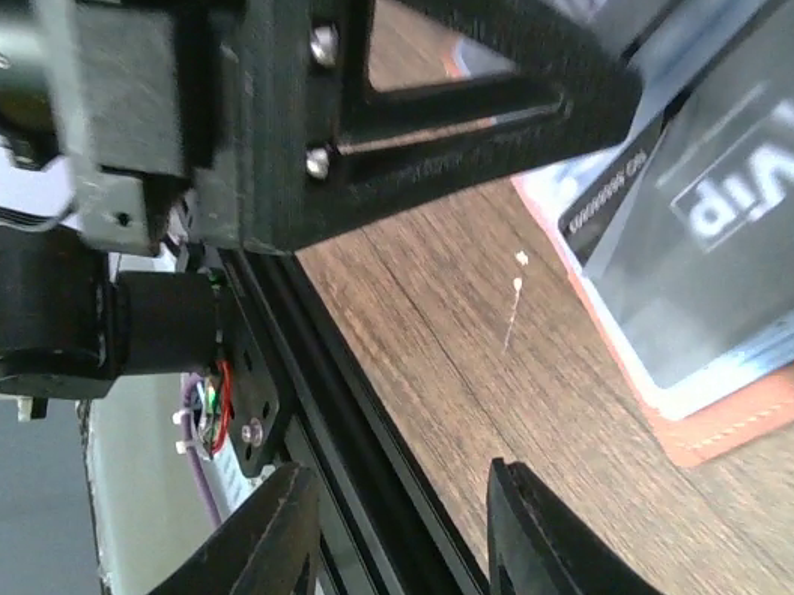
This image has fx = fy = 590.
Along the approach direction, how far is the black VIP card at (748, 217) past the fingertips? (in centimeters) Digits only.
4
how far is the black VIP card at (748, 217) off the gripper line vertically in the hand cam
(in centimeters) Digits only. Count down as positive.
-3
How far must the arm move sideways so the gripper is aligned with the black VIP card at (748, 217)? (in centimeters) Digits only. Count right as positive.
7
